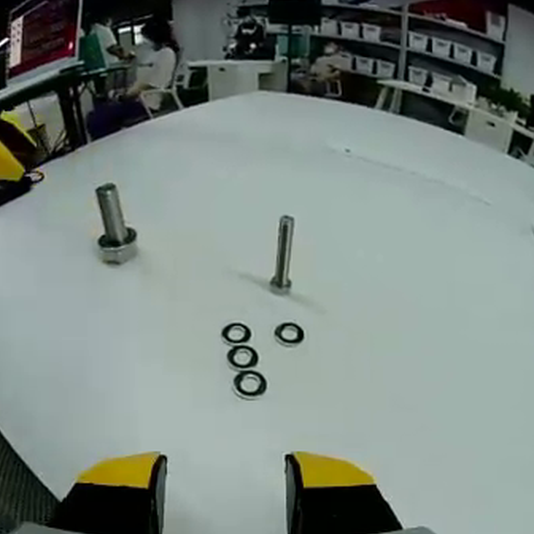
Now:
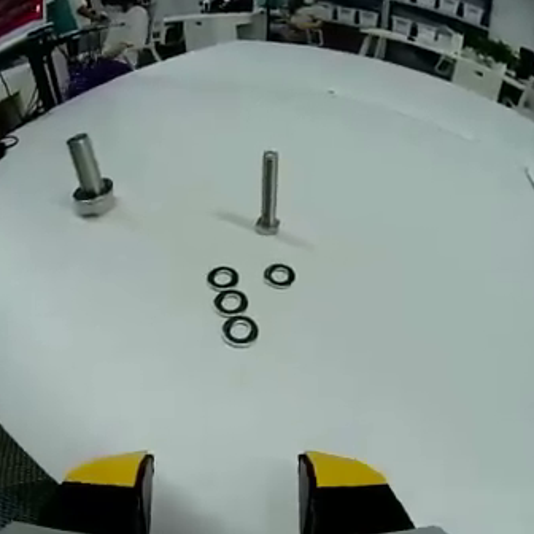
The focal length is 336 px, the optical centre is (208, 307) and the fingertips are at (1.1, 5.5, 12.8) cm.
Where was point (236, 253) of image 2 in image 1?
[249, 311]
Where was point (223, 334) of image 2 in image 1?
[233, 386]
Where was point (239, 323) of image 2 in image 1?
[249, 377]
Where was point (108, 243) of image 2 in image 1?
[128, 292]
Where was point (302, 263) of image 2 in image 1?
[312, 323]
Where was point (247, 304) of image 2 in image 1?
[257, 359]
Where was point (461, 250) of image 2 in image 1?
[462, 309]
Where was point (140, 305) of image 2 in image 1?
[157, 355]
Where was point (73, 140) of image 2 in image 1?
[101, 190]
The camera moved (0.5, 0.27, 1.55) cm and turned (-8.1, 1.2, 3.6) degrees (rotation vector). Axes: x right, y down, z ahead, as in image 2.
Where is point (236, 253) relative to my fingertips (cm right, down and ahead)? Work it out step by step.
Match in image 1: (249, 311)
Lens distortion: small
Without the rotation = (249, 311) rotated by (8.1, -1.2, -3.6) degrees = (241, 261)
Parallax in y = 261 − 253 = 8 px, too small to triangulate
Estimated depth ≈ 21.9 cm
Right of the camera = (x − centre x) × depth / focal length = (236 − 208) × 21.9 / 336 = 1.8 cm
Down from the camera = (y − centre y) × depth / focal length = (253 − 307) × 21.9 / 336 = -3.5 cm
Offset = (right, down, depth) − fingertips = (1.8, -3.5, 21.9) − (1.1, 5.5, 12.8) = (0.7, -9.0, 9.1) cm
If I closed now, would that point be between the fingertips? no
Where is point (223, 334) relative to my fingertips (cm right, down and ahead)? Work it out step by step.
Match in image 1: (233, 386)
Lens distortion: small
Without the rotation = (233, 386) rotated by (8.1, -1.2, -3.6) degrees = (229, 336)
Parallax in x = 229 − 223 = 6 px, too small to triangulate
Estimated depth ≈ 18.2 cm
Right of the camera = (x − centre x) × depth / focal length = (223 − 208) × 18.2 / 336 = 0.8 cm
Down from the camera = (y − centre y) × depth / focal length = (334 − 307) × 18.2 / 336 = 1.5 cm
Offset = (right, down, depth) − fingertips = (0.8, 1.5, 18.2) − (1.1, 5.5, 12.8) = (-0.3, -4.0, 5.4) cm
If I closed now, would that point be between the fingertips? no
